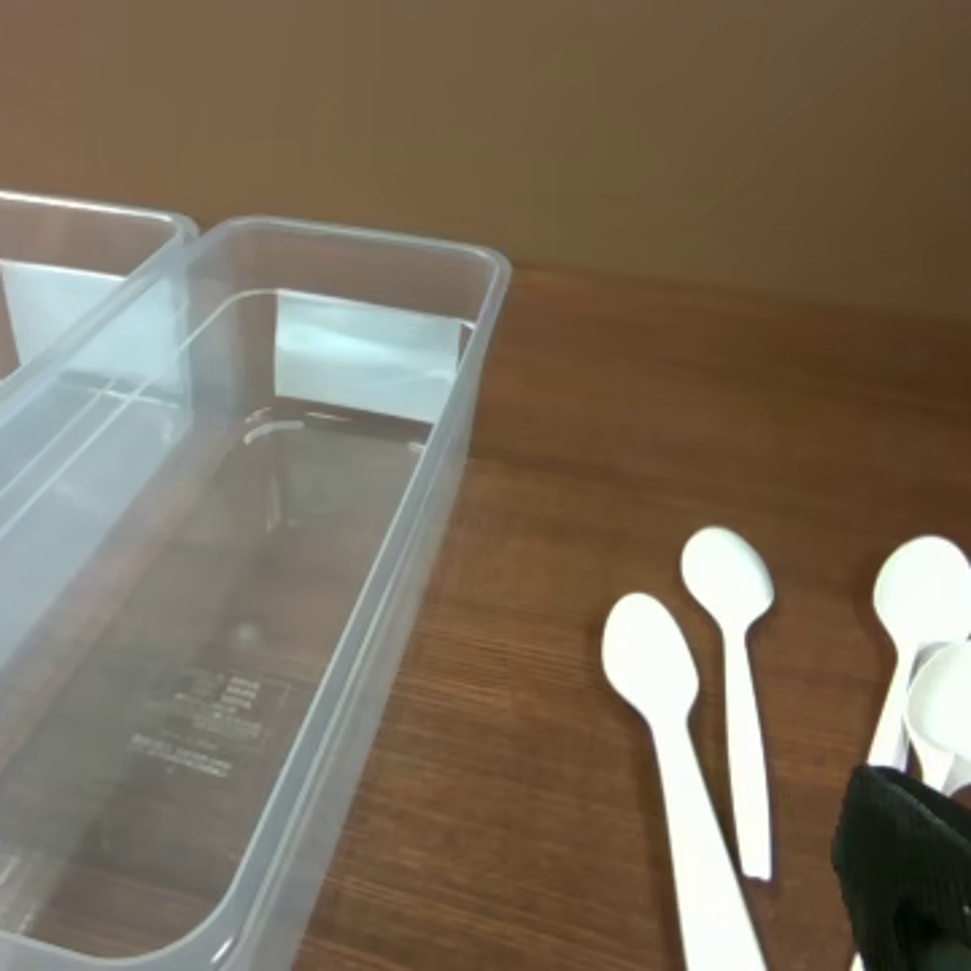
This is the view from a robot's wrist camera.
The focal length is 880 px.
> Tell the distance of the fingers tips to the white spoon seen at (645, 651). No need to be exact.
24 cm
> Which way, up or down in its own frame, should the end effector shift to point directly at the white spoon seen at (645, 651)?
down
